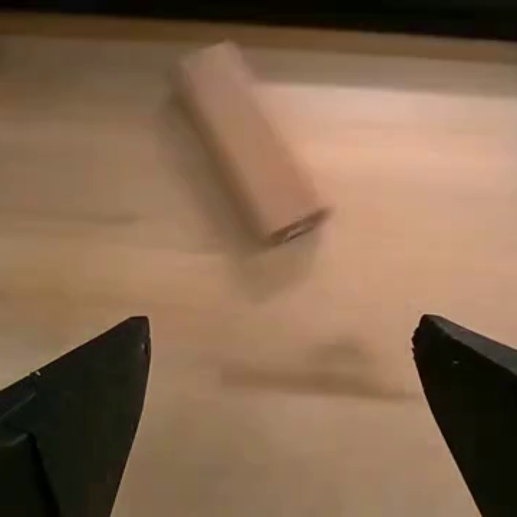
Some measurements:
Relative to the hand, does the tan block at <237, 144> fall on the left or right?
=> Should be left.
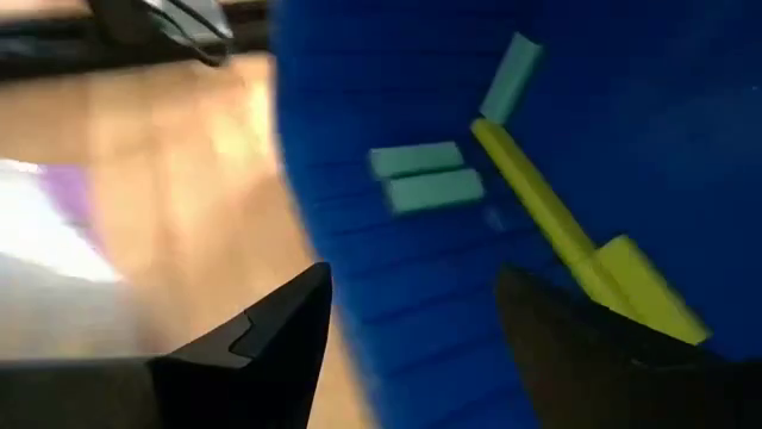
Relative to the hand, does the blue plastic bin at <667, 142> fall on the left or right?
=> Should be right.
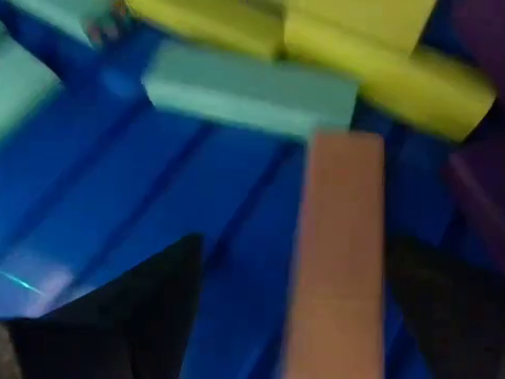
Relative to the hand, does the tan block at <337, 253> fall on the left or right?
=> Should be right.
